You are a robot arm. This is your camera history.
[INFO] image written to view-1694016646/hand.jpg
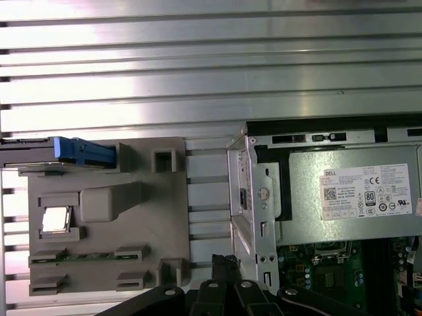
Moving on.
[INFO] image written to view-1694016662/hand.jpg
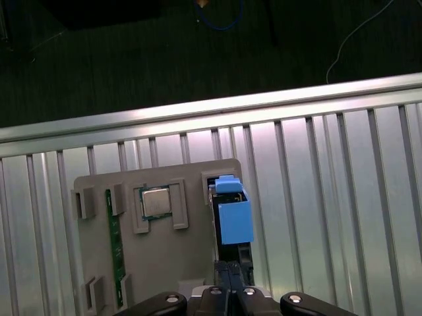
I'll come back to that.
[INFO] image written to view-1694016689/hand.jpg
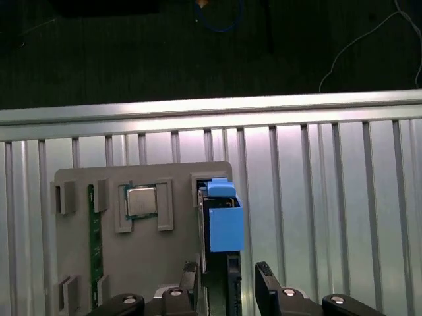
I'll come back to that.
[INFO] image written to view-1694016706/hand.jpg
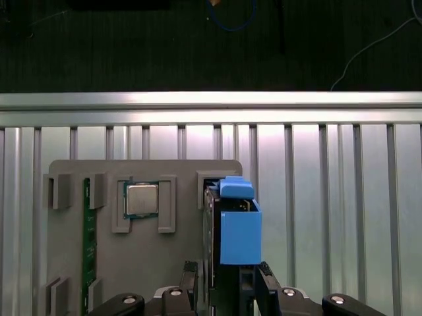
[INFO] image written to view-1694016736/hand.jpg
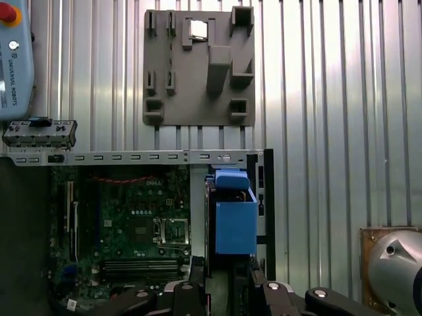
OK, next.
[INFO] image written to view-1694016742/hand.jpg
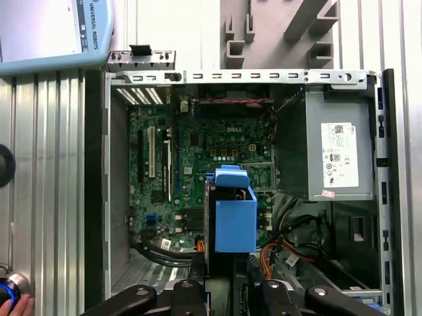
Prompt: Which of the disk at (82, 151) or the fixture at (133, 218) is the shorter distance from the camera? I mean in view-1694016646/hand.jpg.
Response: disk

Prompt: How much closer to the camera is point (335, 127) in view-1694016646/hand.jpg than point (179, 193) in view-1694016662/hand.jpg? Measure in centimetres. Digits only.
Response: 10.4

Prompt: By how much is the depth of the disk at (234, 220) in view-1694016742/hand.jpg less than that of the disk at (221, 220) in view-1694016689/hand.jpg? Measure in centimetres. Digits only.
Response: 3.9

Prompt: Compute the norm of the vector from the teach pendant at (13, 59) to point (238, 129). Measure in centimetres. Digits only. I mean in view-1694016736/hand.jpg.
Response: 40.7

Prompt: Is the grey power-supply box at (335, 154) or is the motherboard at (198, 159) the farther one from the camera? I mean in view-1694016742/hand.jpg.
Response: motherboard

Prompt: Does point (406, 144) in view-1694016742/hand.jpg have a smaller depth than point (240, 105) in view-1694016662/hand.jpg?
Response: no

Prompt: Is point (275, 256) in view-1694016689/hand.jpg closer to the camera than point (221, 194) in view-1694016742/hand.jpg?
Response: no

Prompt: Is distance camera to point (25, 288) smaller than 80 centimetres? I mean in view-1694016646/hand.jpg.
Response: yes

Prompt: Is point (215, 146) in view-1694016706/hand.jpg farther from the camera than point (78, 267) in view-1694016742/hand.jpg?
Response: no

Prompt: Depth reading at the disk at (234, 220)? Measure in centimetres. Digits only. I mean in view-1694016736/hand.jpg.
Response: 12.6

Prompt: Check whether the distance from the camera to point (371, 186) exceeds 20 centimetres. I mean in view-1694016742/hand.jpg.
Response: yes

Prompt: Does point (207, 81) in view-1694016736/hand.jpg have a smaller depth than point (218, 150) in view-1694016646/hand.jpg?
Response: no

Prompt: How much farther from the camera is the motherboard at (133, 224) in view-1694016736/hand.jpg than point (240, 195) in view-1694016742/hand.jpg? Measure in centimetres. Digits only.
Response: 33.2

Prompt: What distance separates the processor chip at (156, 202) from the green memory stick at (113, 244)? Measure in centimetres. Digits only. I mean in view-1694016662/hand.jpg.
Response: 6.7

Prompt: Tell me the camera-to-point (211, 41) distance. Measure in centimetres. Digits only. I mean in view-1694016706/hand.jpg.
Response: 112.0

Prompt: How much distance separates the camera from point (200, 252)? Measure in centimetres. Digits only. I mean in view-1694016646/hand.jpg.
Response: 36.5

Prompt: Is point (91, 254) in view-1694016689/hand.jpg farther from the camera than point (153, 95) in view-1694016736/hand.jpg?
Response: no

